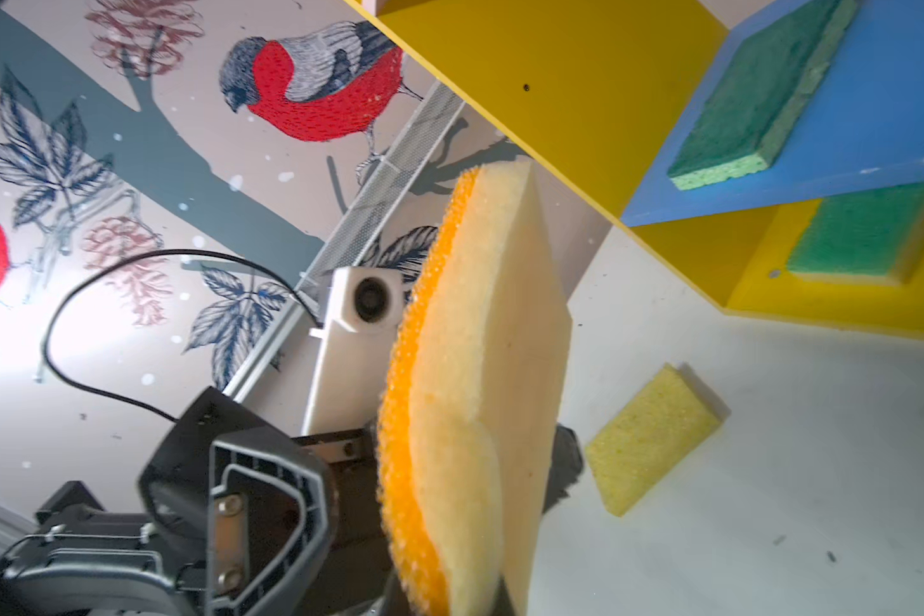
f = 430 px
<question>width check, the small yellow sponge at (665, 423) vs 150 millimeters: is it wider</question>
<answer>No</answer>
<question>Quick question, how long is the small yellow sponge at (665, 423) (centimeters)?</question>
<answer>11.8 centimeters</answer>
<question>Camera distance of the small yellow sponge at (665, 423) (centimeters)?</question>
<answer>37.5 centimeters</answer>
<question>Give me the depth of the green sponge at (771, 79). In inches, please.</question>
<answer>10.0 inches</answer>
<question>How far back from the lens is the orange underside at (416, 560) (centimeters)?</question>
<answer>6.9 centimeters</answer>
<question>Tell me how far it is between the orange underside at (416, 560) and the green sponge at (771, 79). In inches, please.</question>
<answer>12.3 inches</answer>
